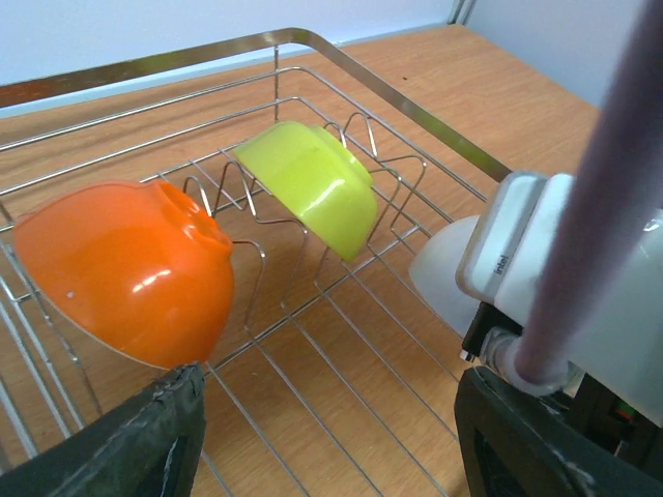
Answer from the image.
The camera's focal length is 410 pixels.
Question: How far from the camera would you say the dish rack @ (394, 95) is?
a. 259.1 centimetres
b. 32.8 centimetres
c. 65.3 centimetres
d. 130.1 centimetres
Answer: b

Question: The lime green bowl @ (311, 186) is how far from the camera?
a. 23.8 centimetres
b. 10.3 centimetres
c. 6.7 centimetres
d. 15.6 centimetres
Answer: a

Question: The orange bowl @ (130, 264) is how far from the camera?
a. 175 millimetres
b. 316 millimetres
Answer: a

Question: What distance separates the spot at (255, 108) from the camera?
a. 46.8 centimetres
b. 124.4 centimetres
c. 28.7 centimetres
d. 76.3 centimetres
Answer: a

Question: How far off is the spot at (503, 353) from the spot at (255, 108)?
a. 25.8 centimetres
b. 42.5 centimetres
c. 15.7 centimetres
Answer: b

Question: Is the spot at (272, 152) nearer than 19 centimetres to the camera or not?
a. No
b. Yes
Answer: a

